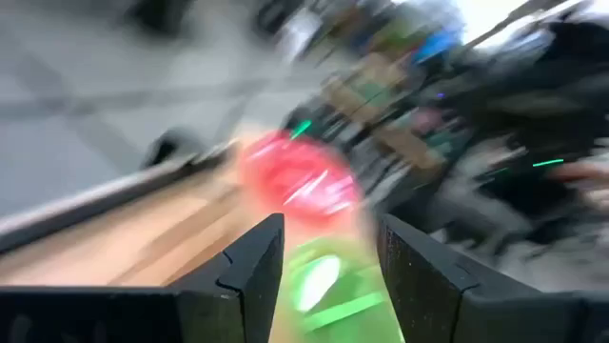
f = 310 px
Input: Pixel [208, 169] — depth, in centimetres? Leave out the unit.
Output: 61.4
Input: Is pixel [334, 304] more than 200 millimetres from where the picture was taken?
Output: Yes
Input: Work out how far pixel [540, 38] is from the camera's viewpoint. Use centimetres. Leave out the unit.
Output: 27.6
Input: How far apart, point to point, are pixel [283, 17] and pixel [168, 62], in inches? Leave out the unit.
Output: 105.4
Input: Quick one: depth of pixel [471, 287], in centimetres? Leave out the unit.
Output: 5.9
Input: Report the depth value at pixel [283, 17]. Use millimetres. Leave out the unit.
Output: 5059
